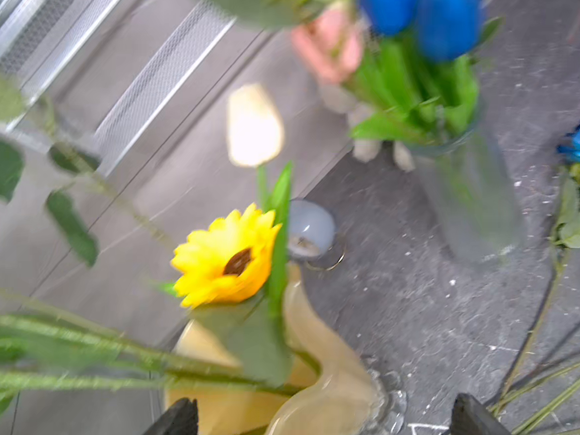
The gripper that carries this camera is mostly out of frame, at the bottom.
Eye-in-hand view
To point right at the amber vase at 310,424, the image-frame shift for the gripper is down.
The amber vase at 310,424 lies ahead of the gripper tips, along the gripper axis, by 0.081 metres.
